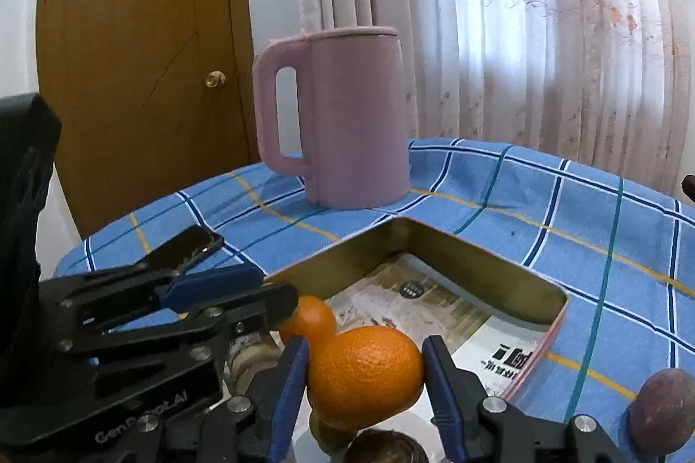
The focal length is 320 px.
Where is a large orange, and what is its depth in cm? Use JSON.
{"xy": [365, 376], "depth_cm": 9.8}
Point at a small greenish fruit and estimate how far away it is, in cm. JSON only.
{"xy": [325, 437], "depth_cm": 13.7}
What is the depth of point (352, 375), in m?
0.099
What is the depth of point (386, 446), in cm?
11.8
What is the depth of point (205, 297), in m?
0.145
